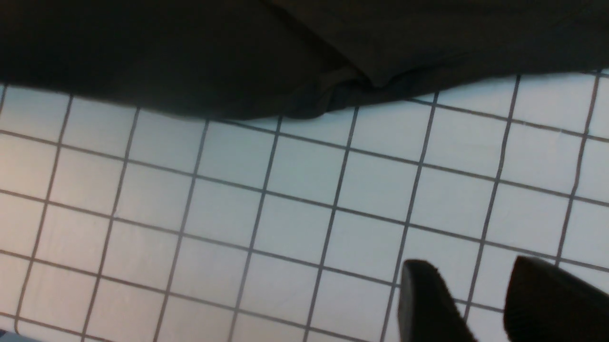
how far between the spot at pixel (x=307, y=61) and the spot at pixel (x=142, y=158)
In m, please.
Straight line: 0.132m.
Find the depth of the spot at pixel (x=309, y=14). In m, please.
Roughly 0.285m from the viewpoint.
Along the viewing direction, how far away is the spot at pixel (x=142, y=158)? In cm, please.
About 30.1cm.
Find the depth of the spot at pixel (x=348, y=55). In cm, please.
27.3cm from the camera.
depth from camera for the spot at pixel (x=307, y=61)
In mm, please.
It's 288mm away.
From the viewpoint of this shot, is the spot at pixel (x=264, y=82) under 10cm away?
No.
